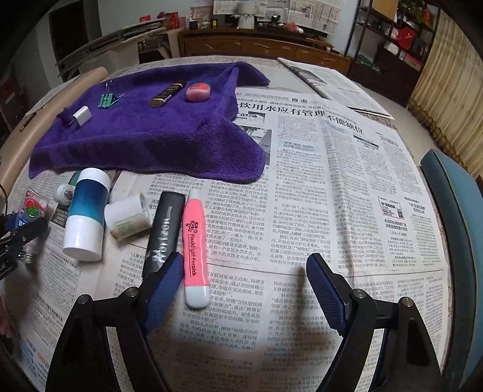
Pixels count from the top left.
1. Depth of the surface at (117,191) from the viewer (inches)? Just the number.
5.8
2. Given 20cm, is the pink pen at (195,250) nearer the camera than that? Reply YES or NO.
YES.
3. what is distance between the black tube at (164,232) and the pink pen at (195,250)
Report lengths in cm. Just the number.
2.7
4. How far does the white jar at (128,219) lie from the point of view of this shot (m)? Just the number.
0.110
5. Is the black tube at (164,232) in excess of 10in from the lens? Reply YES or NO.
NO.
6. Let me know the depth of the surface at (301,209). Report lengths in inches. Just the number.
5.9
